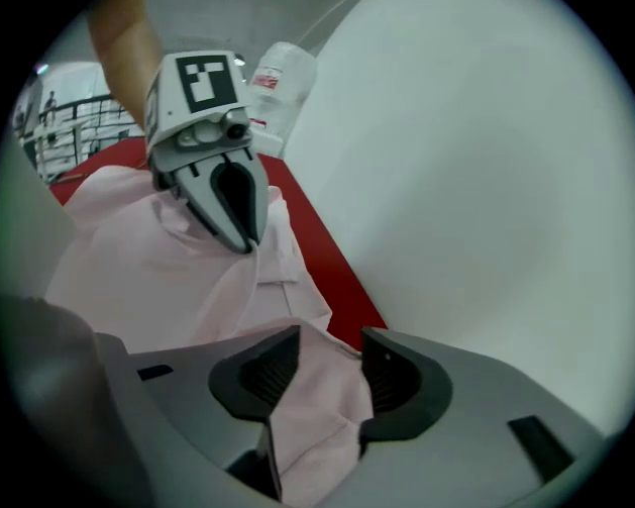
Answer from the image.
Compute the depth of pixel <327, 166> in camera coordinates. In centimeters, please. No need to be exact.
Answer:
39
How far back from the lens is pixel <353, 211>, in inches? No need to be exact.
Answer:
12
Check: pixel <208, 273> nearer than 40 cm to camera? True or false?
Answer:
True
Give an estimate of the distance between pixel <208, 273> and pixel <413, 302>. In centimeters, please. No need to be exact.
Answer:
28
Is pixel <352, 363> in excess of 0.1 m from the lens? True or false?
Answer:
True
